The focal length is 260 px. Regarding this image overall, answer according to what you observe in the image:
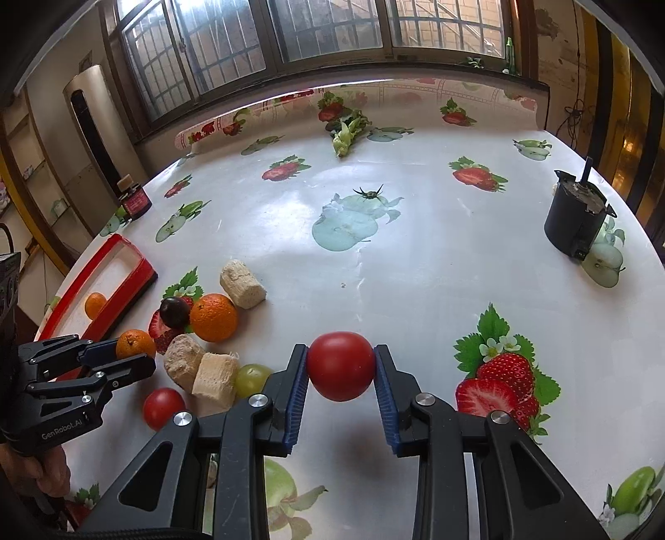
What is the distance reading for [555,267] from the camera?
0.534ft

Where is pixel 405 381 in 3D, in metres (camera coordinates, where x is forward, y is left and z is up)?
(0.085, -0.024, -0.034)

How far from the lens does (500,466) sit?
42 mm

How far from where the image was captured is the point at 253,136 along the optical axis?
1.659 feet

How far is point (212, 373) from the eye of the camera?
132mm

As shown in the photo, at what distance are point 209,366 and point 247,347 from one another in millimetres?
37

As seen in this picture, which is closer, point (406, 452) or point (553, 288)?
point (406, 452)

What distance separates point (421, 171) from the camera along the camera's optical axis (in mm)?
280

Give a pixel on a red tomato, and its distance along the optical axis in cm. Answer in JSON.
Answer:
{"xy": [341, 366], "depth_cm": 9.7}

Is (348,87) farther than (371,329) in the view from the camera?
Yes

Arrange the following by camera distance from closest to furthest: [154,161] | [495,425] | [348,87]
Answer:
[495,425] < [348,87] < [154,161]

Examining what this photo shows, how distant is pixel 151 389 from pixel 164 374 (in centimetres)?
1.9

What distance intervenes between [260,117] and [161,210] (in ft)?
0.977

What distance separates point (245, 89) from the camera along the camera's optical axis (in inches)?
40.93

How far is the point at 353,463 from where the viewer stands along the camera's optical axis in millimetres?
113

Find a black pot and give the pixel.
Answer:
[576, 222]

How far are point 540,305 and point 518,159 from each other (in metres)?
0.282

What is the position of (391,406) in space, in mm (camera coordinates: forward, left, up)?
(73, -16, -38)

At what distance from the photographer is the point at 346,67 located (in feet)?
2.901
